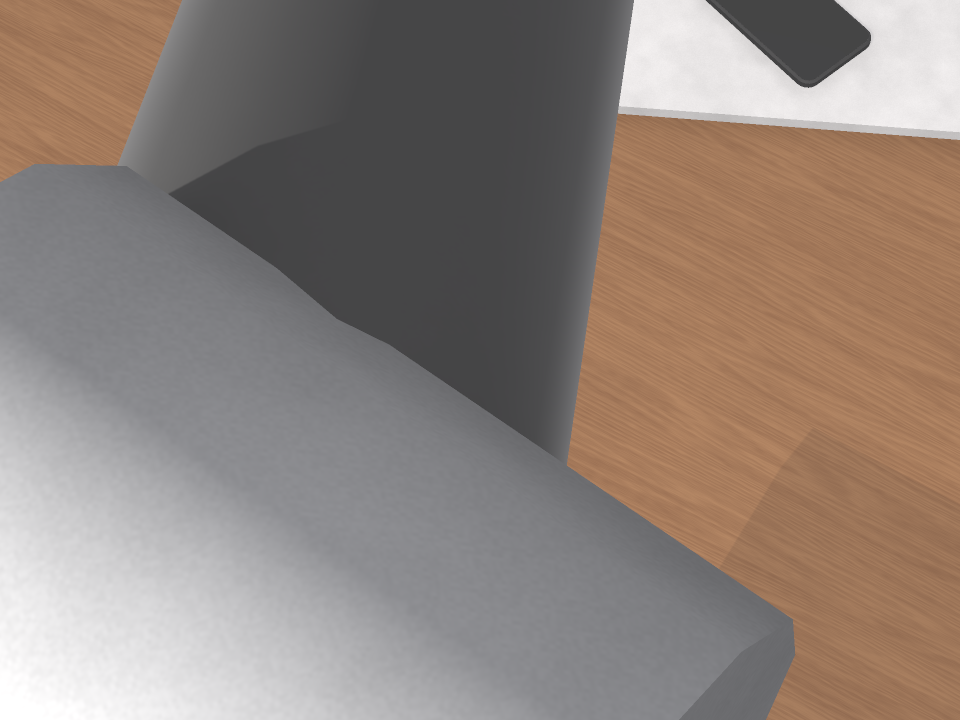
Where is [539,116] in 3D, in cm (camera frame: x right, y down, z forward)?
(0.8, -3.2, 30.8)

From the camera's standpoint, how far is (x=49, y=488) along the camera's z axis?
9.03 inches

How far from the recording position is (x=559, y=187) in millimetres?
305

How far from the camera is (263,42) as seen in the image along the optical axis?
11.94 inches

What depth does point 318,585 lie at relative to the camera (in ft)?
0.736

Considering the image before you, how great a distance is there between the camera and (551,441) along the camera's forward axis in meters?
0.283

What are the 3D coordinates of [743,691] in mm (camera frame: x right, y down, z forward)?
(27, 34, 247)

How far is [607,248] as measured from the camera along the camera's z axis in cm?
167.9

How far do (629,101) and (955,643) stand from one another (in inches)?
18.25

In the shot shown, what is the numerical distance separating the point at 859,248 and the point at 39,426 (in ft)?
4.866

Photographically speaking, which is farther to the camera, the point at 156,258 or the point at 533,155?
the point at 533,155

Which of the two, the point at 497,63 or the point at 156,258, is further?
the point at 497,63

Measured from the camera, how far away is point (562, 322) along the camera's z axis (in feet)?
0.966

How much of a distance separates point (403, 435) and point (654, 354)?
4.605 ft

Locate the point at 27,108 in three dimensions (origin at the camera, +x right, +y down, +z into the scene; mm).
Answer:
(-331, -184, 1735)

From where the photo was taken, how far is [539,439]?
277 mm

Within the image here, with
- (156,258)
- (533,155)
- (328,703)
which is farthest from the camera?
(533,155)

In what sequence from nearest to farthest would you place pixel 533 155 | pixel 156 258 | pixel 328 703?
1. pixel 328 703
2. pixel 156 258
3. pixel 533 155

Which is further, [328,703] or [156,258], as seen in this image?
[156,258]

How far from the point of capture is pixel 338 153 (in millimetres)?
284

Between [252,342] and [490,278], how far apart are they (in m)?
0.044

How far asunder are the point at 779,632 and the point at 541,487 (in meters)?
0.029

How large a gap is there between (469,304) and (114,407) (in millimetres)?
55
